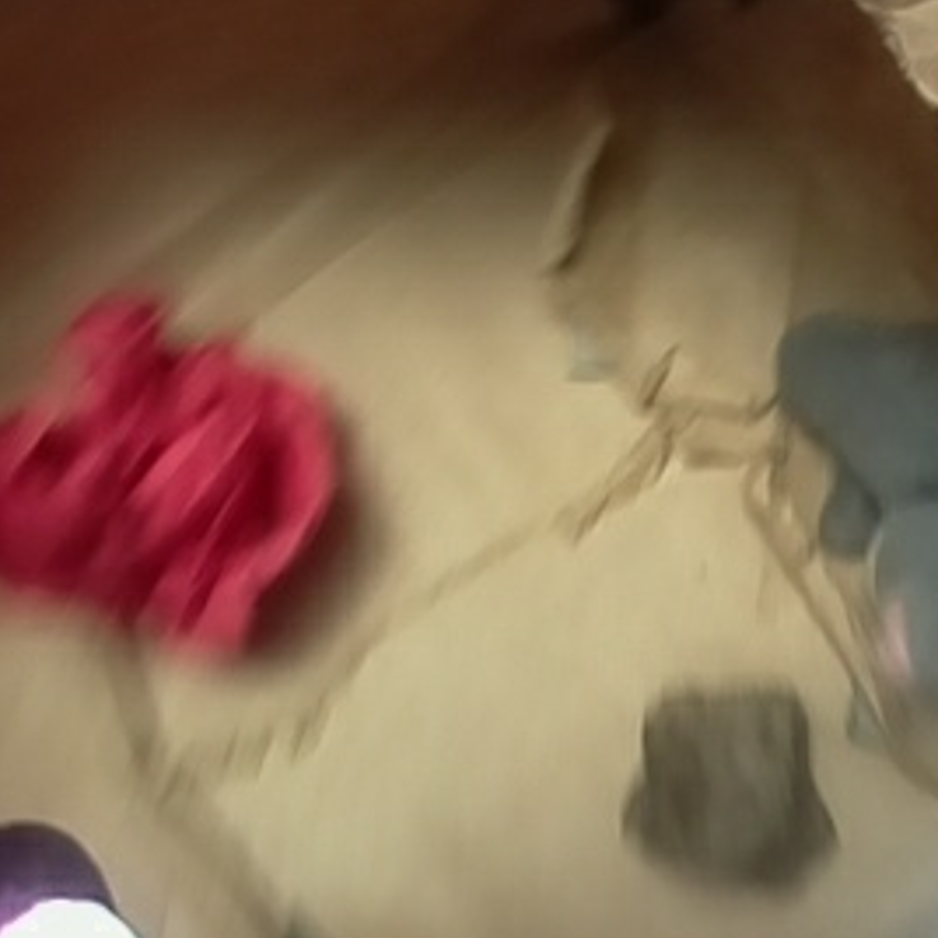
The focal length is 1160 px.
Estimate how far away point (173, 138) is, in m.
0.204
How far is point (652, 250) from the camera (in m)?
0.204
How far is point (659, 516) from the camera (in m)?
0.200
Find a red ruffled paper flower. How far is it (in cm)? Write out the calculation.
Pixel: (159, 498)
Endpoints: (18, 410), (297, 556)
Apparent span = sqrt((297 - 18)**2 + (556 - 410)**2) = 315 px
Physical span ~ 4.9 cm
Depth = focal length * physical span / apparent span = 1160 * 4.9 / 315 = 18.0 cm
